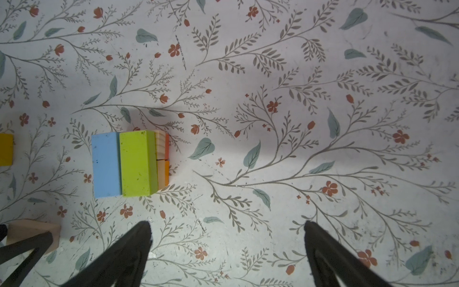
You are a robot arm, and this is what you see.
Query: Should a centred tool travel towards or away from the left side of the frame to grab the blue block near column 105, row 164?
A. towards
B. away from
Result: A. towards
Query: Hooking the green block near column 136, row 164 and towing it leftward across the picture would take it which way, toward the centre or away from the centre?
A. away from the centre
B. toward the centre
Result: A. away from the centre
